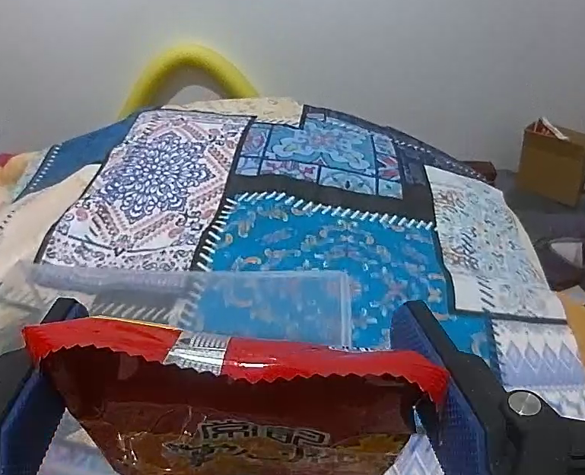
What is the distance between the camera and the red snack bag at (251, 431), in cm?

around 9 cm

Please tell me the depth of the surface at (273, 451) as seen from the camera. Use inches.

around 4 in

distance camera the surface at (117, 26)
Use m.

around 1.21 m

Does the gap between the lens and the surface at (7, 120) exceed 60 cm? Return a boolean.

true

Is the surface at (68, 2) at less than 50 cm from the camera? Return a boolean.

false

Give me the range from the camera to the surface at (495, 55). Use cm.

around 123 cm

